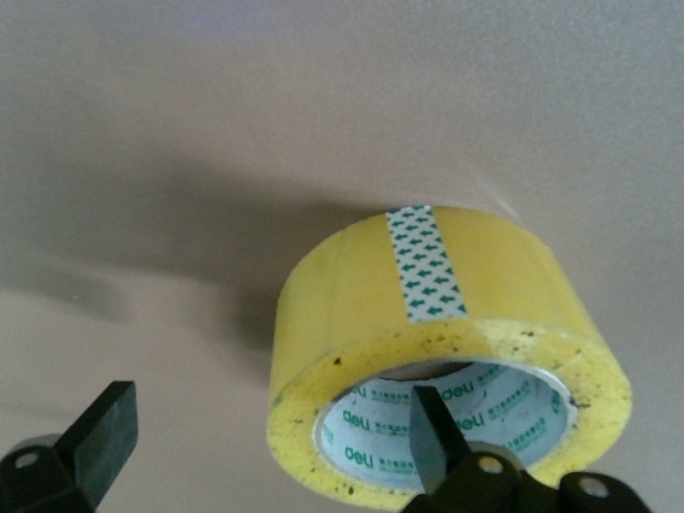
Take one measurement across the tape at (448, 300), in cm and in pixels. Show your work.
True span ≈ 9.4 cm
Edges: (271, 378), (595, 328)
Apparent span = √((595 - 271)² + (378 - 328)²) = 328 px
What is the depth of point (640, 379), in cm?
20.1
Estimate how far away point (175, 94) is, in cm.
12.9
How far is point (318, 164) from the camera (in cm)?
14.2
